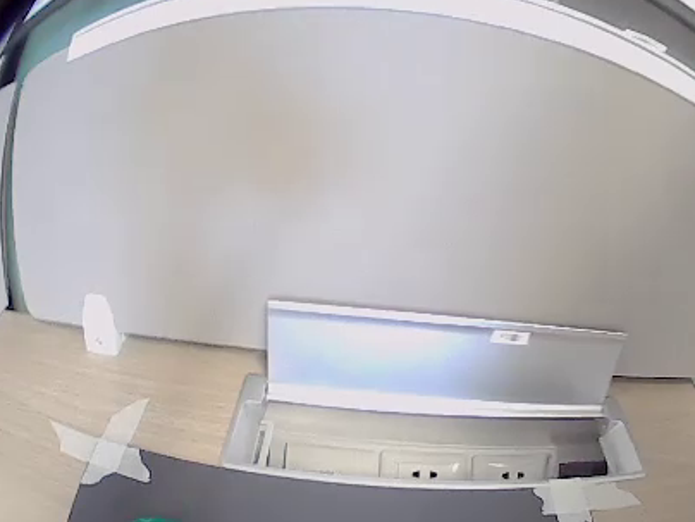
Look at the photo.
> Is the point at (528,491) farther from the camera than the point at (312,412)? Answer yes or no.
No
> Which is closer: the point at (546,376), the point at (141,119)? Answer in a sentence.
It's the point at (141,119).
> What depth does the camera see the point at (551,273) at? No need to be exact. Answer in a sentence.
The camera is 37 cm from the point at (551,273).
